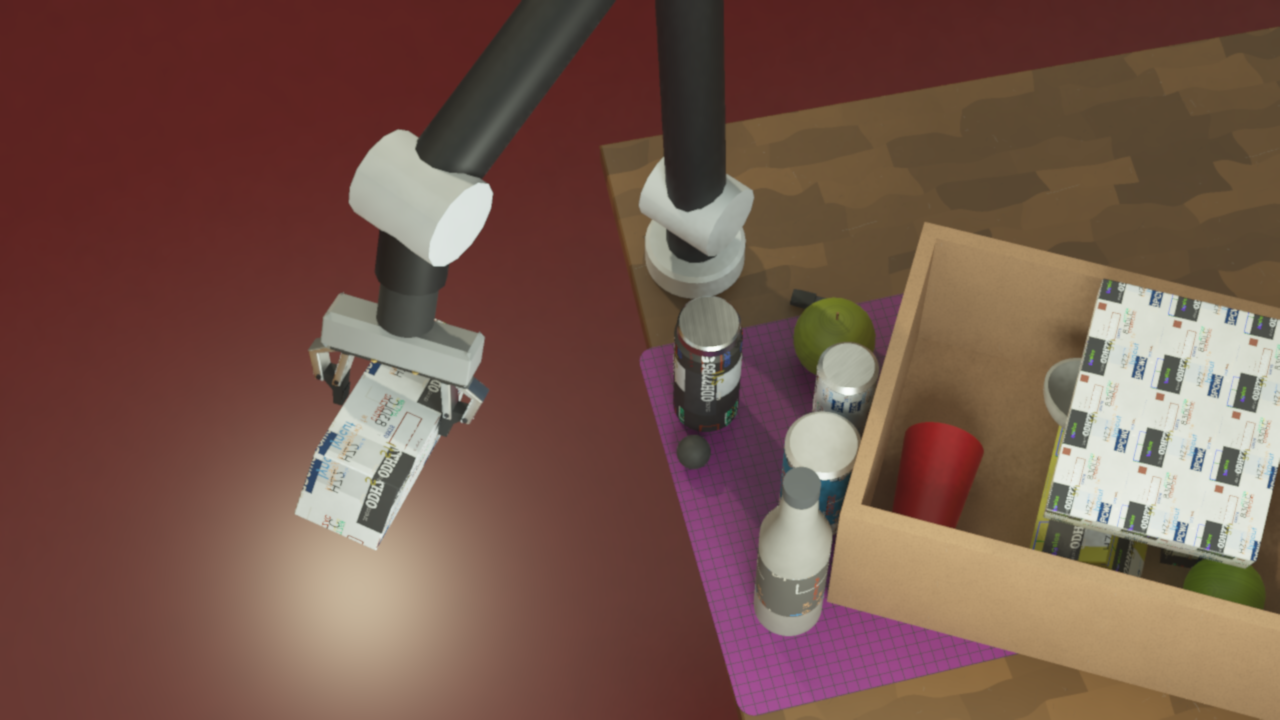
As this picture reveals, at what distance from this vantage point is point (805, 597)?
6.502 ft

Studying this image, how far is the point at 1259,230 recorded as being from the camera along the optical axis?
7.412 ft

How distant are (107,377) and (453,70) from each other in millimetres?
645

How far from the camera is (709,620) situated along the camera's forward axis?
2.82 meters

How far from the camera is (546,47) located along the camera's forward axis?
5.608 feet

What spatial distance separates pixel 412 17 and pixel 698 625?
1.00 m

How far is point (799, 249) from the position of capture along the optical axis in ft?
7.38

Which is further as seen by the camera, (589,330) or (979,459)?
(589,330)

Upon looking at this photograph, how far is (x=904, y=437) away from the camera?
2.10 metres

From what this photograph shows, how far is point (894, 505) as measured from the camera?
205.8cm

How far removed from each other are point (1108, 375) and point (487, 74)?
59.0 cm

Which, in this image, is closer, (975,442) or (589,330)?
(975,442)

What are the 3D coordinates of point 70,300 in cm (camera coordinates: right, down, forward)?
(-74.1, -7.7, 305.1)

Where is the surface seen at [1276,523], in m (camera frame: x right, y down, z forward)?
(0.569, 0.146, 2.096)

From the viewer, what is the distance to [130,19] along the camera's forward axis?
3.29 m

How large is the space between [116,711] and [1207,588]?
1.36 metres

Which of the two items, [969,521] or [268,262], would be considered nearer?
[969,521]
